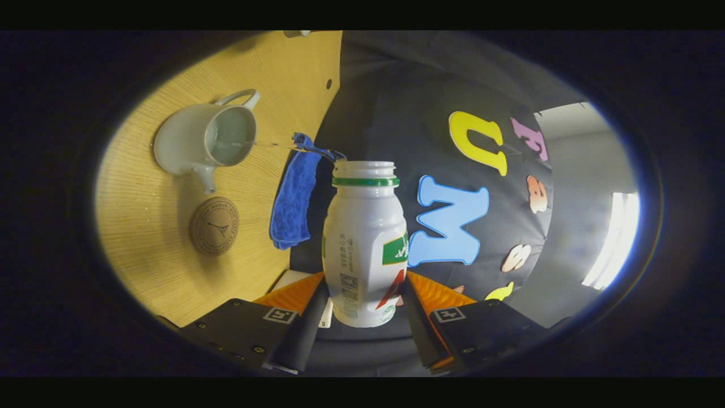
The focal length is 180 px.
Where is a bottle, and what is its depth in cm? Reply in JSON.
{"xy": [366, 228], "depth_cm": 9.3}
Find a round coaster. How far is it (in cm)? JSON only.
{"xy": [215, 220], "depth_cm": 14.7}
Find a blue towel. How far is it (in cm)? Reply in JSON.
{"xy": [288, 222], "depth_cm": 33.6}
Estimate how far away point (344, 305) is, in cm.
11.5
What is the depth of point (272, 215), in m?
0.30
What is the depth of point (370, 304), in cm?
10.8
